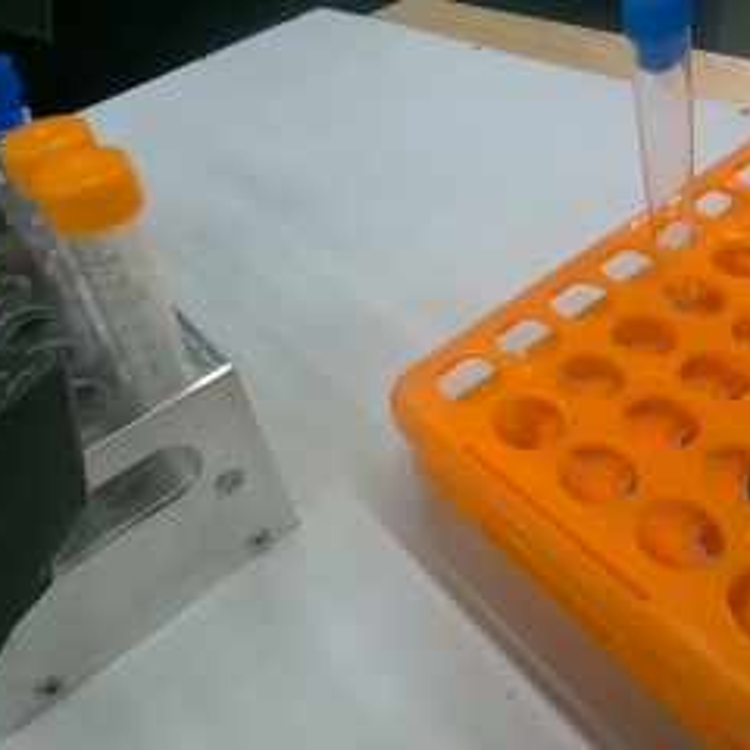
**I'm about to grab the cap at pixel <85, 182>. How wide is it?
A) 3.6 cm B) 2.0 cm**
B)

